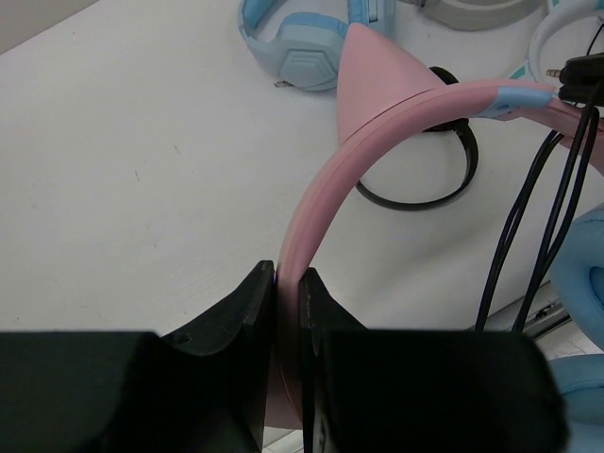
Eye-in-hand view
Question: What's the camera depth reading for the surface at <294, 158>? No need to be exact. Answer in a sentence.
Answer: The depth is 48cm.

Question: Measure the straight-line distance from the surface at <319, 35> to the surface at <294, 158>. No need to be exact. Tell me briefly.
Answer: About 14cm apart.

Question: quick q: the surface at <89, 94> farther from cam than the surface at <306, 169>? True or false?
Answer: True

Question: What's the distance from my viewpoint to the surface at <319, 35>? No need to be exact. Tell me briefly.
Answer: Estimated at 41cm.

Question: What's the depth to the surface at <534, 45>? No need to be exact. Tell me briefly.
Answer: Around 45cm.

